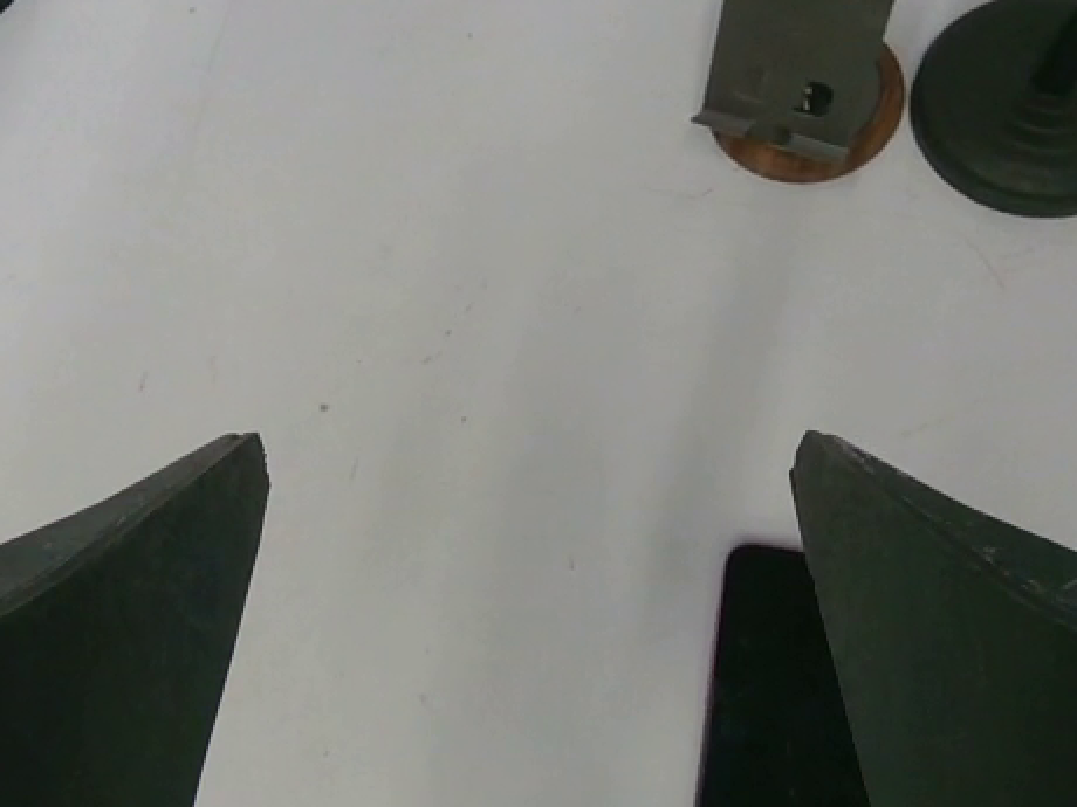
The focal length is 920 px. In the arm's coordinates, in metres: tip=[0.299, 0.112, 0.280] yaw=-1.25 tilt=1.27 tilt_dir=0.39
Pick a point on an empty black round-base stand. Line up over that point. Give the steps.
Empty black round-base stand: pixel (1047, 97)
Going straight down, the gripper lands at: (669, 610)
Offset right in the image ~ 0.183 m
Offset up in the image ~ 0.213 m
Image right, in the arm's axes = (cos(yaw), sin(yaw)) = (cos(-1.25), sin(-1.25)) = (0.315, -0.949)
Image up, in the arm's axes = (-sin(yaw), cos(yaw)) = (0.949, 0.315)
Move = offset right * image right + offset up * image up = 0.183 * (0.315, -0.949) + 0.213 * (0.949, 0.315) = (0.260, -0.107) m
Target = tip + move = (0.299, 0.112) + (0.260, -0.107) = (0.559, 0.005) m
Distance to move = sqrt(0.260**2 + (-0.107)**2) = 0.281 m
Lined up to begin with (within 0.02 m)? 0.281 >= 0.02, so no
